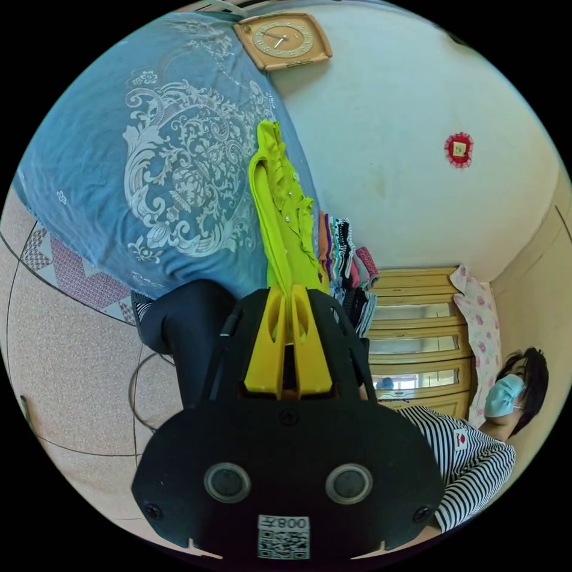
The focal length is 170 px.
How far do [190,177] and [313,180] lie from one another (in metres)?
1.431

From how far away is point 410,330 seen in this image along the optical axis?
1.956m

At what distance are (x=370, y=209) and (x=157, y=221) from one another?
6.232 feet

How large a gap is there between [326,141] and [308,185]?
0.411 meters

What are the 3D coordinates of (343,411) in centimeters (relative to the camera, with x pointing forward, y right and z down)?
(4.7, 2.0, 4.4)

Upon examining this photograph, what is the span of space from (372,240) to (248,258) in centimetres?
202.4

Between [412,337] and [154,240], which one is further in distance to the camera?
[412,337]

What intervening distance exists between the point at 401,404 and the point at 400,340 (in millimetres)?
888

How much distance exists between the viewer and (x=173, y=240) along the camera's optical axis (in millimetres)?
272

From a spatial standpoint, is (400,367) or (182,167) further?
(400,367)

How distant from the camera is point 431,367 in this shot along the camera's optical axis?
5.287 ft

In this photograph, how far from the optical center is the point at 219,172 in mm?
375

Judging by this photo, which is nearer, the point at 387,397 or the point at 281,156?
the point at 281,156

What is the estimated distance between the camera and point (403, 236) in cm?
179.7

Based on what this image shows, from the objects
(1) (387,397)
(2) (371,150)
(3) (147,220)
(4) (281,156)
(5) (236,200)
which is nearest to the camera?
(3) (147,220)

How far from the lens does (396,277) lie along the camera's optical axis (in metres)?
2.306

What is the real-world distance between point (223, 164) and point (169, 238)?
0.283m

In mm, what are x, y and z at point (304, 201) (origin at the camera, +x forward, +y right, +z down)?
(1008, 114, -540)

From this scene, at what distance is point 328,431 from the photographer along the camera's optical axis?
0.042 m

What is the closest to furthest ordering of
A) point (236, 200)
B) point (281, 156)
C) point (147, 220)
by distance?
point (147, 220) < point (236, 200) < point (281, 156)

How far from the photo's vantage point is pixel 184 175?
0.907ft

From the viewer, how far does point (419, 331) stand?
189.0cm

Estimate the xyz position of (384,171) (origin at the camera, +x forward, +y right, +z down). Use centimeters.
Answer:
(116.1, 87.7, -103.1)
